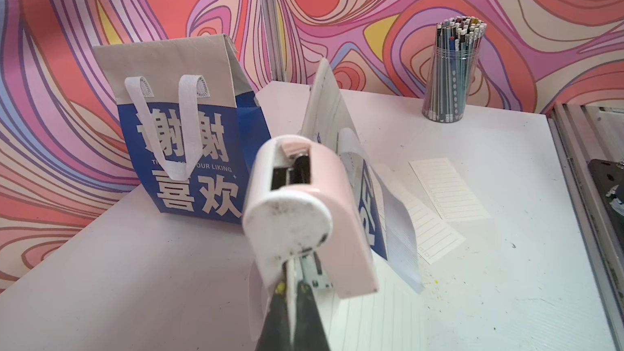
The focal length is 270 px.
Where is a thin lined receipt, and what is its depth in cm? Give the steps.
Location: (458, 205)
Opposite edges: (423, 160), (468, 220)
Apparent size = sqrt((468 - 423)^2 + (220 - 160)^2) = 75 px
Physical size ≈ 12.8 cm
Depth = focal length * physical size / apparent size = 270 * 12.8 / 75 = 46.1 cm
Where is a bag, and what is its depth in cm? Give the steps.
Location: (195, 133)
Opposite edges: (163, 40), (226, 221)
Apparent size = sqrt((226 - 163)^2 + (221 - 40)^2) = 192 px
Physical size ≈ 25.2 cm
Depth = focal length * physical size / apparent size = 270 * 25.2 / 192 = 35.4 cm
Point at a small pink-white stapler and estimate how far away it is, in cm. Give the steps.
Location: (301, 214)
Opposite edges: (248, 239), (355, 205)
Apparent size = sqrt((355 - 248)^2 + (239 - 205)^2) = 112 px
Physical size ≈ 3.6 cm
Depth = focal length * physical size / apparent size = 270 * 3.6 / 112 = 8.7 cm
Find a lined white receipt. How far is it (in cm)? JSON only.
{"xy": [439, 237], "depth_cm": 38.6}
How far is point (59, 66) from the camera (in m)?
0.436
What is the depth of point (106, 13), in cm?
48.0
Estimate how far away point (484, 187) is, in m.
0.447
